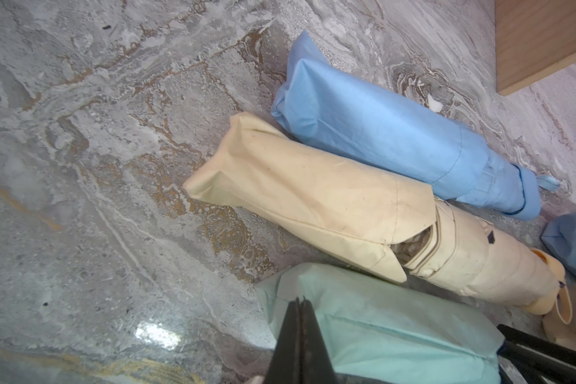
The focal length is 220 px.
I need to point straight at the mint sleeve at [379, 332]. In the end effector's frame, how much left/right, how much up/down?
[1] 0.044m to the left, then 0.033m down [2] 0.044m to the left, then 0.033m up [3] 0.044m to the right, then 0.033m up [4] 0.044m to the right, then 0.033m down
4
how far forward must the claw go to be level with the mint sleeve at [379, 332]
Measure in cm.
1.1cm
